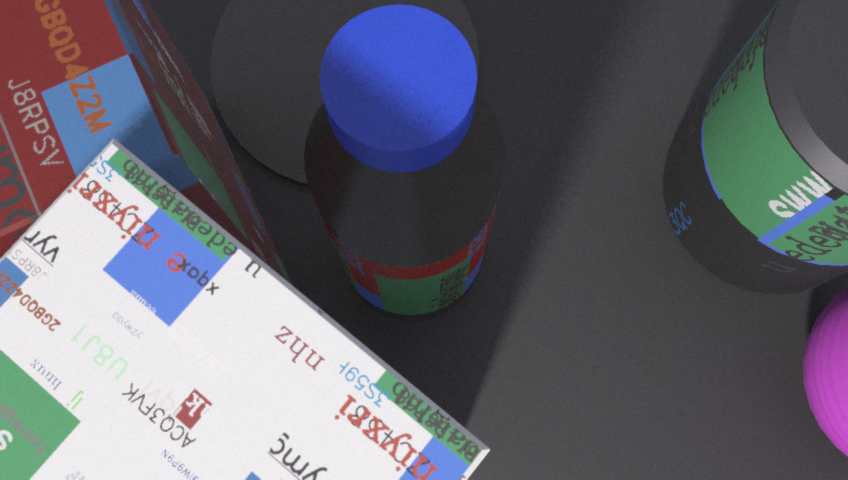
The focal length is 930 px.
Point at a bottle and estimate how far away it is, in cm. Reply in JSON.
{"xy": [404, 160], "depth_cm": 17.9}
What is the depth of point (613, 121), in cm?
33.7
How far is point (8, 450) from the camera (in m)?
0.124
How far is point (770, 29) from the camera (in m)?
0.229
